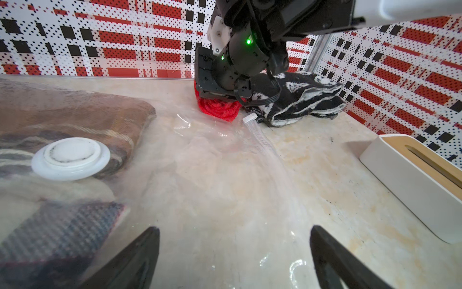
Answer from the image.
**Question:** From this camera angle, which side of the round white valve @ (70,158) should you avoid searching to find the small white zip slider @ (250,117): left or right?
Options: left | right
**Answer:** left

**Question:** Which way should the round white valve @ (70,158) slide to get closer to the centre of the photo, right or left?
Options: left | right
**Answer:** right

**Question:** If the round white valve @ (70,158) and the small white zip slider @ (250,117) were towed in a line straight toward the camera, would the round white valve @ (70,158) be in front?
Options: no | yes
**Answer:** yes

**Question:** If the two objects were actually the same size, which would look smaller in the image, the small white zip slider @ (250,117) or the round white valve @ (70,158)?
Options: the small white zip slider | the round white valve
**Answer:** the small white zip slider

